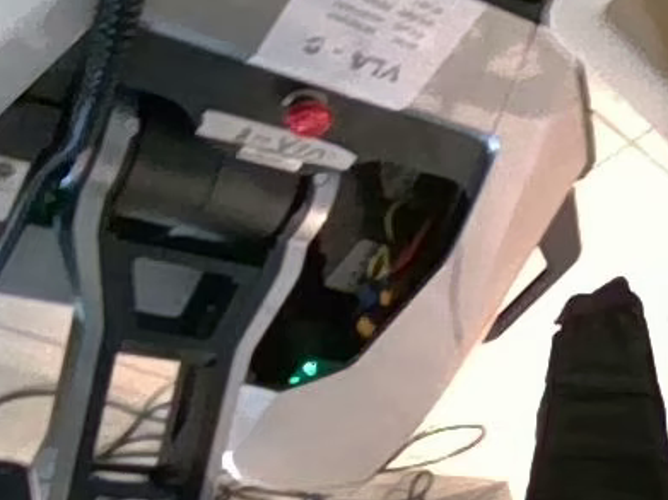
pixel column 245, row 267 vs pixel column 335, row 147 closest:
pixel column 335, row 147
pixel column 436, row 362 vs pixel column 9, row 9 depth delta:
34.1 cm
camera-to-pixel column 342, row 23 distance:
63.9 cm
camera depth of pixel column 509, row 91:
69.5 cm
